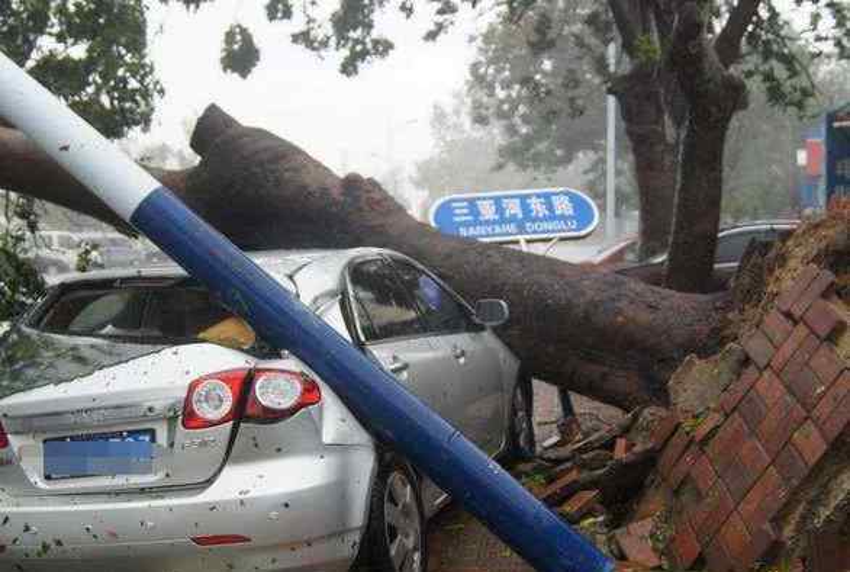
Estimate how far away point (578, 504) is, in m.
5.02
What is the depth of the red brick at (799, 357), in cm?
405.1
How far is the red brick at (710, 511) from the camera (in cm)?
399.4
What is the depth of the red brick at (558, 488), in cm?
523.8
